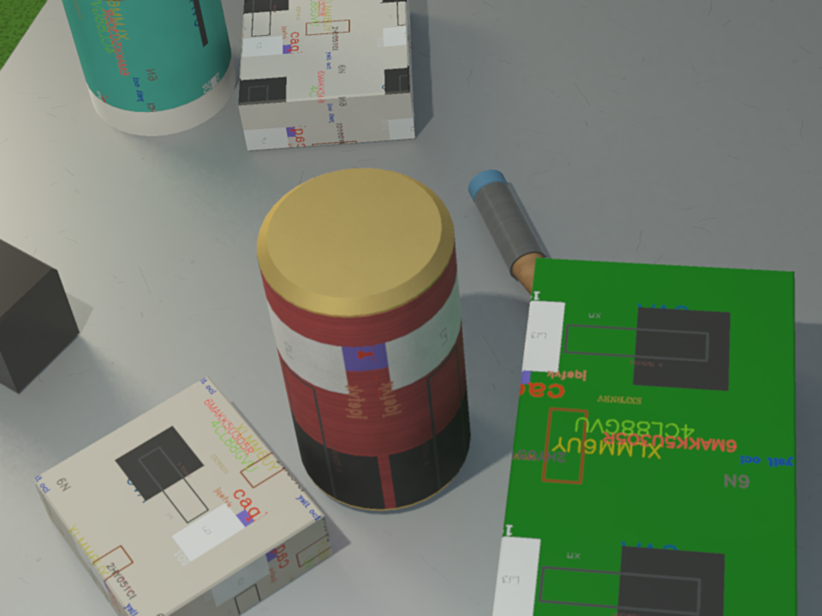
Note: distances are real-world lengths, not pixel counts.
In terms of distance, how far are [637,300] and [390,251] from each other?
0.11 metres

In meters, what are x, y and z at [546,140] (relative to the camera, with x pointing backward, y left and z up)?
(-0.752, -0.060, 0.074)

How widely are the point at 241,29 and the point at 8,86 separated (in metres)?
0.11

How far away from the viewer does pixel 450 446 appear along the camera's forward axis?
619 millimetres

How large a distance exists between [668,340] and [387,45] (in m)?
0.22

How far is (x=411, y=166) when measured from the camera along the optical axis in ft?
2.45

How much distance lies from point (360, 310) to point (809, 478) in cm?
19.6

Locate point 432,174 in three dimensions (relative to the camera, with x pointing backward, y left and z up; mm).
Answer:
(-744, -10, 59)

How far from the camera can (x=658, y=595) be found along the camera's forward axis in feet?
1.77

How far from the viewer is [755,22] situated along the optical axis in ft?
2.60

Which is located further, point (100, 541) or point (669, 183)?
point (669, 183)

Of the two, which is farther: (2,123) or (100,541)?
(2,123)

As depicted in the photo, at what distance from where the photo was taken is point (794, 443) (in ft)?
1.88

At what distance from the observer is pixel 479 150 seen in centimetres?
75.1

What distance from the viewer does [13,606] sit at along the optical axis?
0.62 m

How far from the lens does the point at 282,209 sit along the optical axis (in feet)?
1.86

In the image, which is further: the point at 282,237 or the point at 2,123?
the point at 2,123
